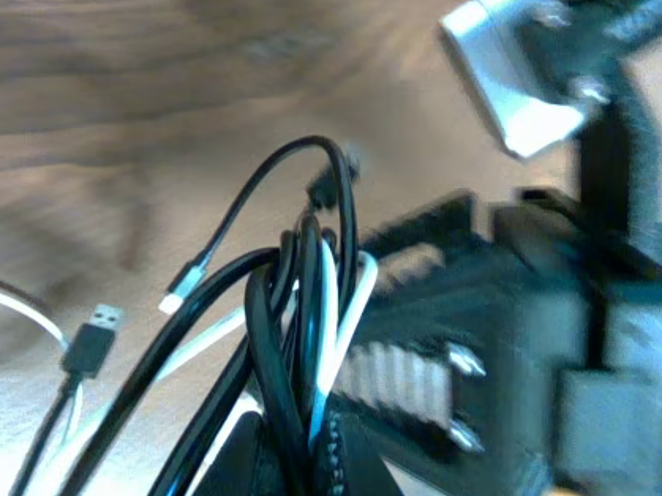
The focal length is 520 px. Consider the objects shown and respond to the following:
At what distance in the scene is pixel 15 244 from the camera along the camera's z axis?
21.5 cm

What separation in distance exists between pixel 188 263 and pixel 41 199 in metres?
0.080

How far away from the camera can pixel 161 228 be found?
26.8 cm

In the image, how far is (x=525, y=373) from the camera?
109 mm

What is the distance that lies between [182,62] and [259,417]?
25.1 cm

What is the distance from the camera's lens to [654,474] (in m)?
0.110

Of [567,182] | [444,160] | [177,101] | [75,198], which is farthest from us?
[567,182]

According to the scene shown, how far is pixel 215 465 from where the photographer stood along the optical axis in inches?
2.78

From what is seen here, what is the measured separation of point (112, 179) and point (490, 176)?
0.417m

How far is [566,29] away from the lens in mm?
114

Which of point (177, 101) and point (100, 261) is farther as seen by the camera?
point (177, 101)

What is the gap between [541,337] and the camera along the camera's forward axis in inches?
4.20

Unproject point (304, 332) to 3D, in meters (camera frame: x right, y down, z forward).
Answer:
(-0.005, 0.015, 0.092)

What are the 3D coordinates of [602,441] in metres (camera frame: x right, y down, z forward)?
(0.057, 0.041, 0.109)

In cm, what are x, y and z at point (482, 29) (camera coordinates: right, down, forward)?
(3.4, -4.9, 11.9)

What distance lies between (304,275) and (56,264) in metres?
0.178

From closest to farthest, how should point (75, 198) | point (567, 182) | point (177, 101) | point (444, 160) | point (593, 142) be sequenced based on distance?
point (593, 142), point (75, 198), point (177, 101), point (444, 160), point (567, 182)

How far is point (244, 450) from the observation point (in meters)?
0.075

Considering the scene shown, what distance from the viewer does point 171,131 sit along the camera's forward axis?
27.8cm

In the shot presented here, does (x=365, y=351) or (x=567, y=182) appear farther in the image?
(x=567, y=182)

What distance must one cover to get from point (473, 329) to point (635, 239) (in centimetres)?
4.4

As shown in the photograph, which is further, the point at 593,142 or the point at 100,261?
the point at 100,261

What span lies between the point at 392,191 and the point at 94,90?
9.71 inches
